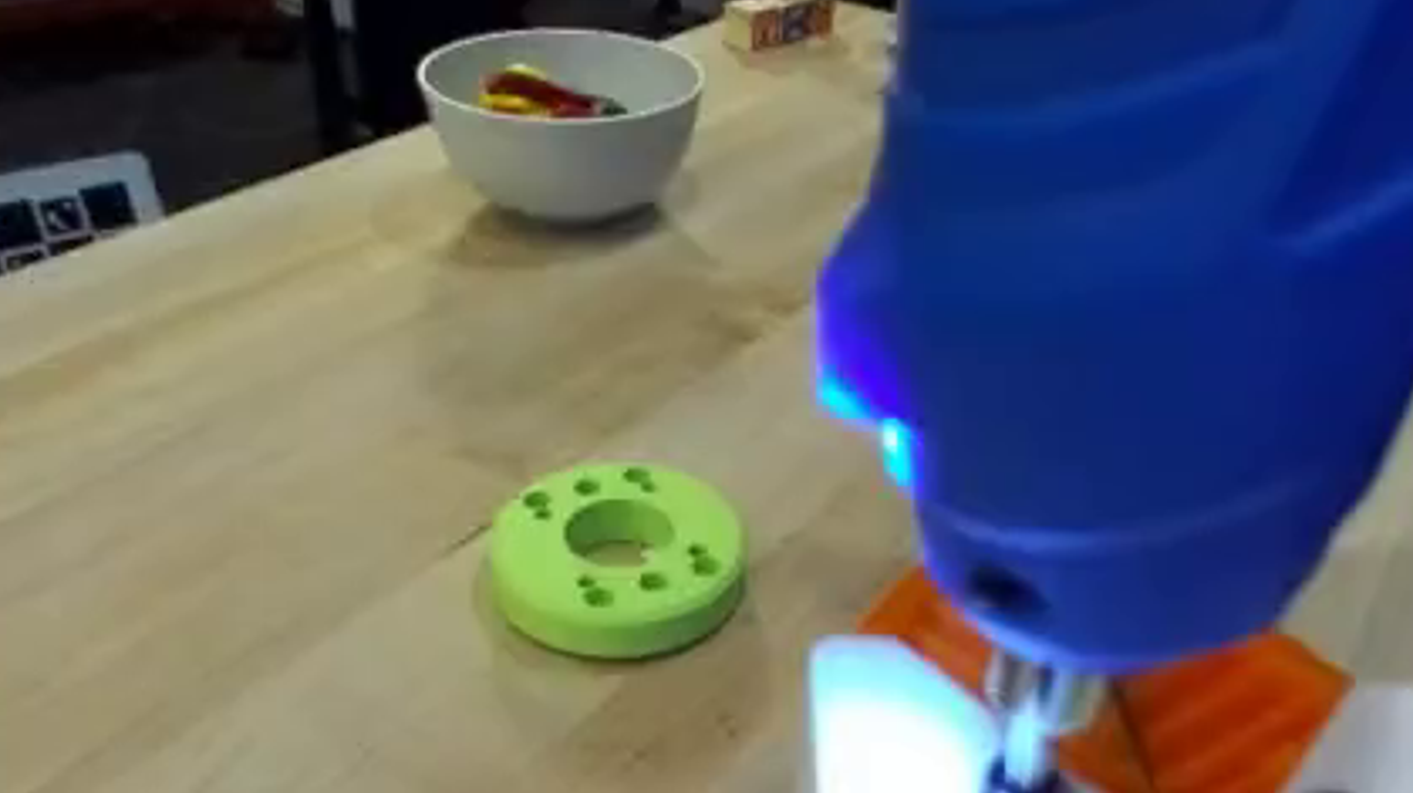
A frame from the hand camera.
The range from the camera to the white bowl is 61.3 centimeters.
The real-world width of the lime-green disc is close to 8.5 centimeters.
